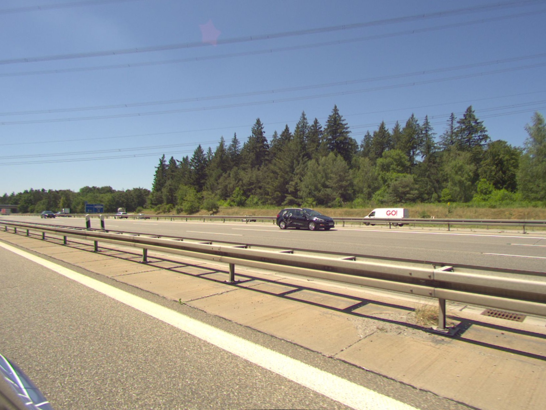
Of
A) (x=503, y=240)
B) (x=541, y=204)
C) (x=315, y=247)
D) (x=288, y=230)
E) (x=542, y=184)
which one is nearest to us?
(x=315, y=247)

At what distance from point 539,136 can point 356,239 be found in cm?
5521

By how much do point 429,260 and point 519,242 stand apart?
23.1 ft

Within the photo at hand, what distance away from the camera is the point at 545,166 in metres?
51.3

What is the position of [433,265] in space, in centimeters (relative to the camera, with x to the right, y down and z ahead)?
(400, 147, 836)

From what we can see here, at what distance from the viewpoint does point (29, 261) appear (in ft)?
33.5

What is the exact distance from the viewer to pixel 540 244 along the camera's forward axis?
1249 centimetres

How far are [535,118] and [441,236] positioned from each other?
52280mm

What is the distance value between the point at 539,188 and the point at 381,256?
57.5 meters

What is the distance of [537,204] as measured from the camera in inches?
1868

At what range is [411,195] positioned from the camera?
69.2 meters

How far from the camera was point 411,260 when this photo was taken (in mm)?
9116

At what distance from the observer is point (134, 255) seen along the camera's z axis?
11.3m

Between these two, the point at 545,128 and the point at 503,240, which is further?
the point at 545,128

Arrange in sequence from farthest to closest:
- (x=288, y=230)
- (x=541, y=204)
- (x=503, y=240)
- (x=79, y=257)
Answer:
(x=541, y=204) → (x=288, y=230) → (x=503, y=240) → (x=79, y=257)

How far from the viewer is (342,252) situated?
11.0 meters

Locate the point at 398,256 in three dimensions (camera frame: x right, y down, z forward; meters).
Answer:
(3.79, 1.49, 10.12)

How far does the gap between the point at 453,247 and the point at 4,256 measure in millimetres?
15439

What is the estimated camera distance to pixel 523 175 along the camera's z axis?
5407 centimetres

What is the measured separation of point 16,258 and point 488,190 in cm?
8009

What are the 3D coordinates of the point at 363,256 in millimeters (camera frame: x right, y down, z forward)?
(2724, 1481, 10060)

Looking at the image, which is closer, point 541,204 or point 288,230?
point 288,230

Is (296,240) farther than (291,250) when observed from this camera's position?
Yes
